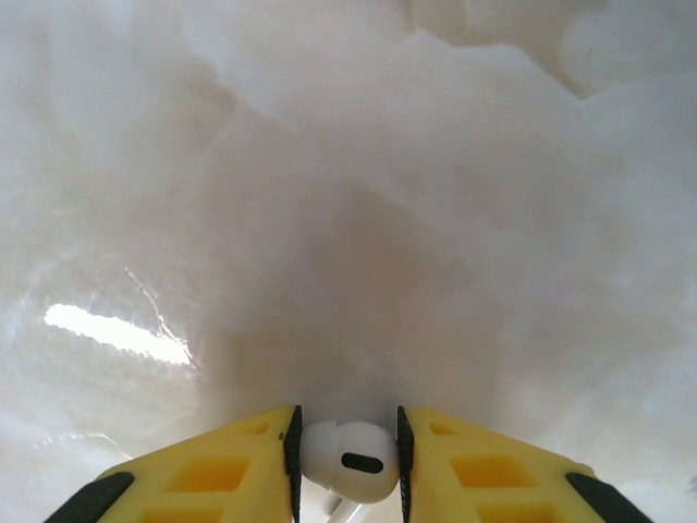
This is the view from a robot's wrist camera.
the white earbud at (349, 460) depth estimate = 83 mm.
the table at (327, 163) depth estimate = 79 mm.
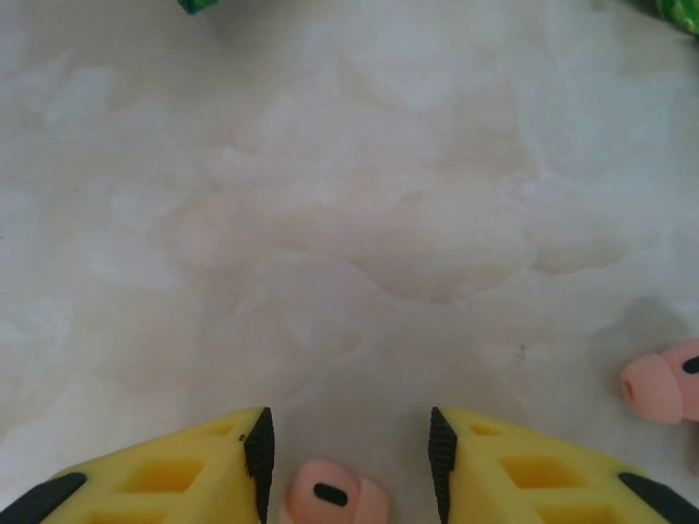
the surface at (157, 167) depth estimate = 108 mm.
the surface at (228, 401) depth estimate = 101 mm.
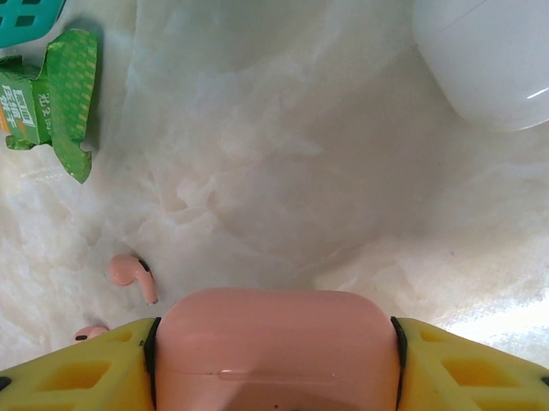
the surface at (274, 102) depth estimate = 122 mm.
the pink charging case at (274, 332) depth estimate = 72 mm.
